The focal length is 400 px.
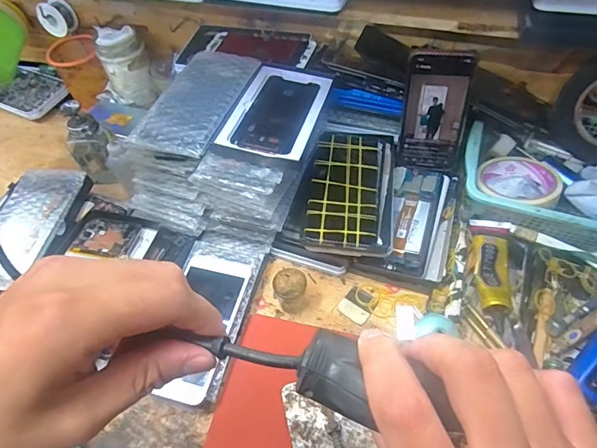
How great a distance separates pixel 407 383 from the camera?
6.31 inches

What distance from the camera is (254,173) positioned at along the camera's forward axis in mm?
409

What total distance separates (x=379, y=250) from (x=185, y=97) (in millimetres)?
274

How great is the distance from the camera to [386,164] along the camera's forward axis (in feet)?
1.657

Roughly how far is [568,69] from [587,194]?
0.154 meters

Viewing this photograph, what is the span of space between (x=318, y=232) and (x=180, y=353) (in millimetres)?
259

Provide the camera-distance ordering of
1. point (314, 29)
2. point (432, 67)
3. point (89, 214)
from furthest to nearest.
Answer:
point (314, 29) > point (89, 214) > point (432, 67)

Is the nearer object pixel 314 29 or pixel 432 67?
pixel 432 67

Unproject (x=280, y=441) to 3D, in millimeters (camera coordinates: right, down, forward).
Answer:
(-17, 207, 384)

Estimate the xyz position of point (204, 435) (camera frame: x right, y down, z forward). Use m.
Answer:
(-0.092, 0.205, 0.393)

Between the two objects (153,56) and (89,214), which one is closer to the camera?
(89,214)

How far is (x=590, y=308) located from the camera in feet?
1.387

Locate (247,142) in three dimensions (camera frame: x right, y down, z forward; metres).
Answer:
(-0.053, -0.086, 0.426)

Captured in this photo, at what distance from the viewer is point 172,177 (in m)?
0.479

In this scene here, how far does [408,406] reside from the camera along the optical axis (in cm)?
15.4

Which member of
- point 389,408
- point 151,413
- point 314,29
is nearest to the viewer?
point 389,408

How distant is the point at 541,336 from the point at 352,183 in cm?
25.4

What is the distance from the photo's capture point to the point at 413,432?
150mm

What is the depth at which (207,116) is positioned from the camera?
437 millimetres

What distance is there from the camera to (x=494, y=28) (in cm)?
43.2

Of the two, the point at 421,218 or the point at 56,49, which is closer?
the point at 421,218

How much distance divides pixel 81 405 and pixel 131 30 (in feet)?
1.990

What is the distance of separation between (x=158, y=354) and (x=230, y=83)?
1.178 ft
